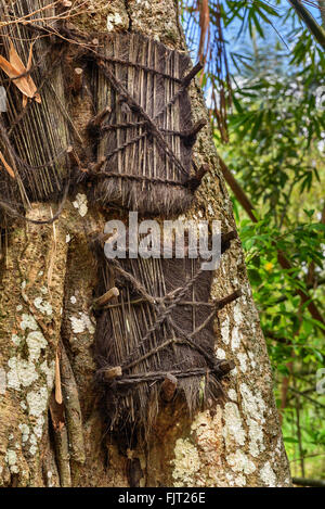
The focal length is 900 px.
Need depth of the palm fiber bundle seen at (156,336) from the camera.
=> 251 centimetres
How far off is the spot at (237,387) from whoever took this picture?
=> 266 centimetres
What's the spatial distance between the spot at (39,139) and the palm fiber bundle seen at (156,336)?
=> 65 centimetres
What depth does the camera see the spot at (176,254) at?
=> 262 centimetres
